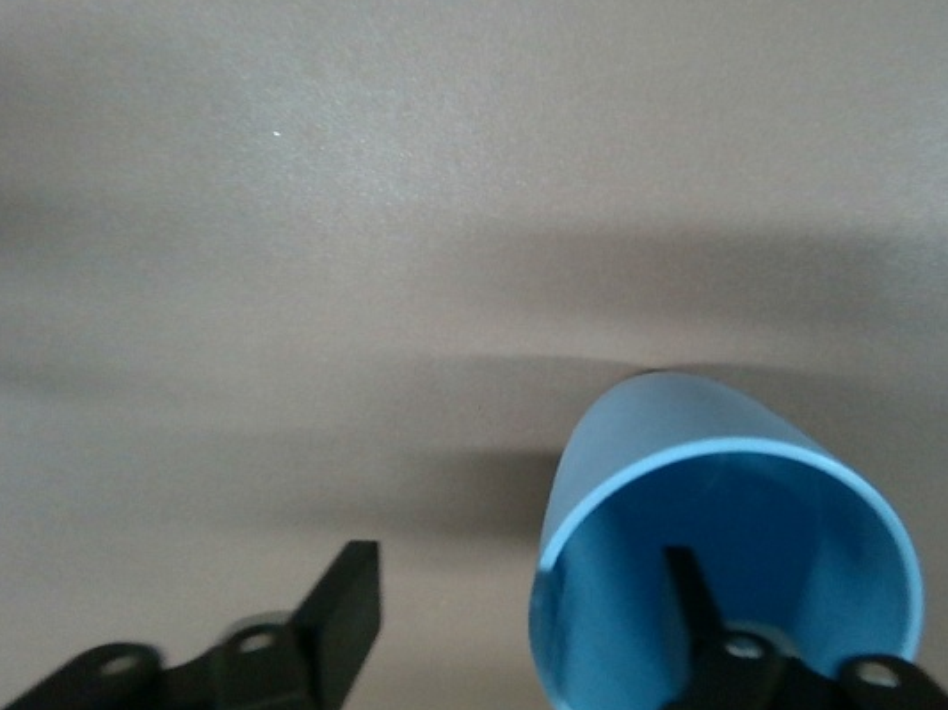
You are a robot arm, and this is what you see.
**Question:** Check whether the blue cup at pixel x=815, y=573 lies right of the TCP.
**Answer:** Yes.

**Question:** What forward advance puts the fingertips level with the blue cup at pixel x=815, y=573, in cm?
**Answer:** 1.9 centimeters forward.

